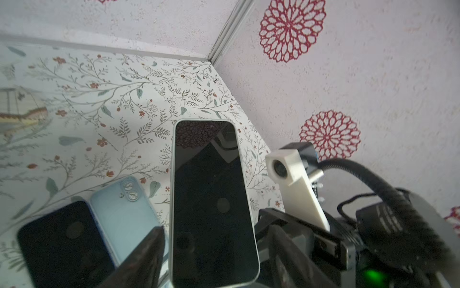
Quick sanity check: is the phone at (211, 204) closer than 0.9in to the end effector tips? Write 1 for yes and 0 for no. 0
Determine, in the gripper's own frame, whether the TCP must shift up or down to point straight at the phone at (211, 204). down
